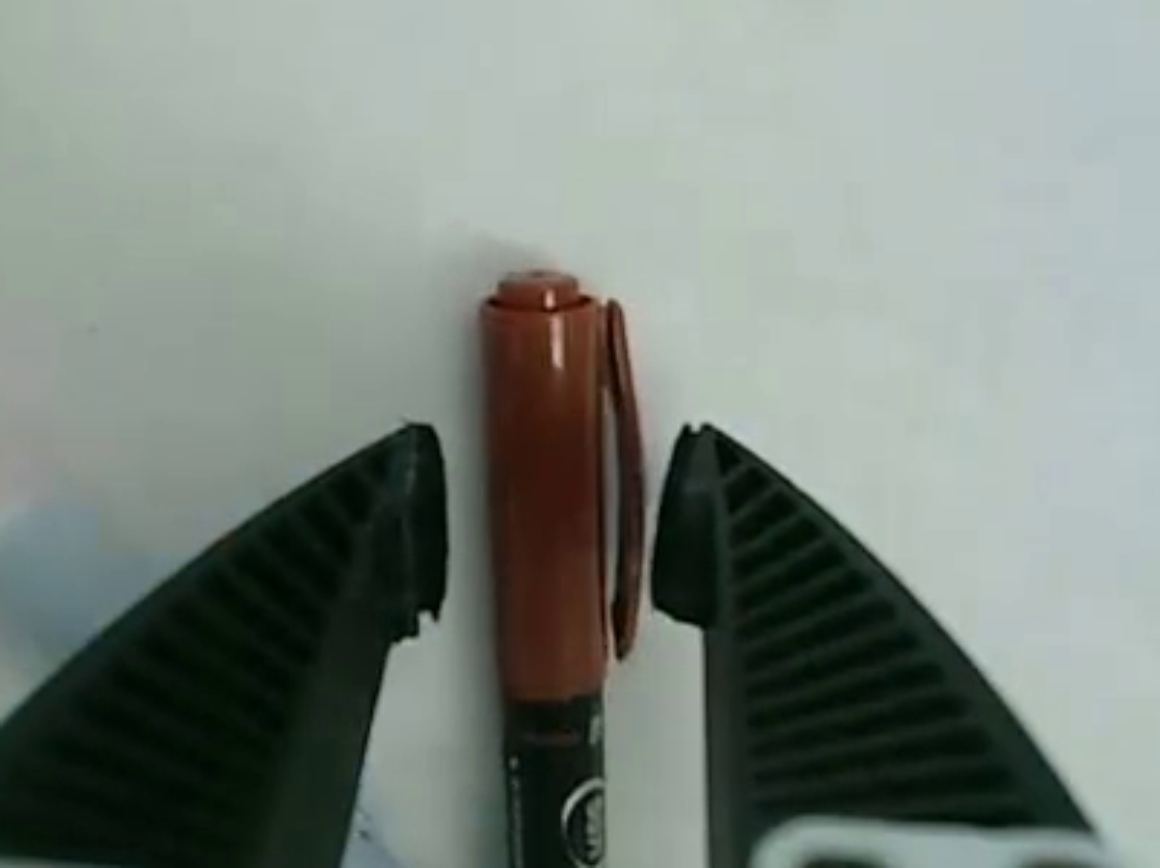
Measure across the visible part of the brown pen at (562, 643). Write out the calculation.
Physical size ≈ 1.5 cm
Opposite edges: (497, 646), (630, 640)
Size in the image = √((630 − 497)² + (646 − 640)²) = 133 px
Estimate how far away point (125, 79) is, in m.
0.135
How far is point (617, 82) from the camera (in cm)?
13.5
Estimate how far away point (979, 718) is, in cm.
9.7
